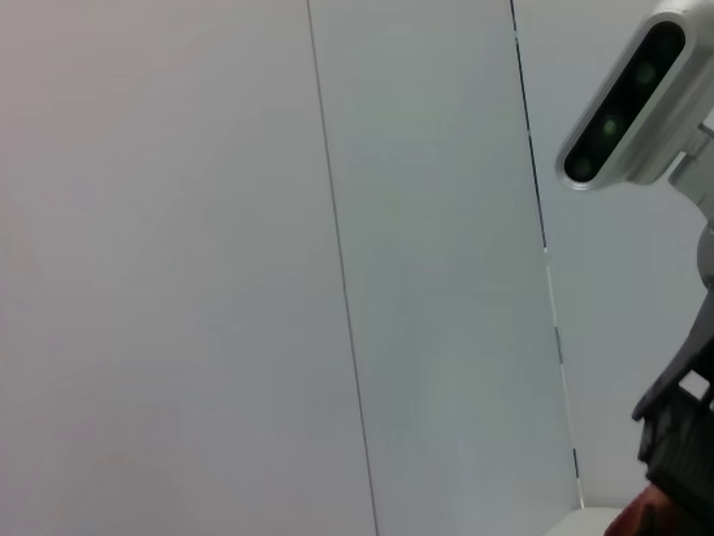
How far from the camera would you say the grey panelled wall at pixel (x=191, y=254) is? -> 0.585 m.
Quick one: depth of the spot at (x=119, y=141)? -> 0.549 m.
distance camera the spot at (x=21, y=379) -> 0.489 m.
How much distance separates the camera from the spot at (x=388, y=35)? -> 0.773 m.
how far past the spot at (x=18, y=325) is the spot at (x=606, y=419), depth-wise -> 0.446 m.
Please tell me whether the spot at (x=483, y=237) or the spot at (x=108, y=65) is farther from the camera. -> The spot at (x=483, y=237).
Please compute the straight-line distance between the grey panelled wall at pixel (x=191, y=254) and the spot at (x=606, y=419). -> 0.572 m.
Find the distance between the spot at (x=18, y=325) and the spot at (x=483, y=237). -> 0.514 m.
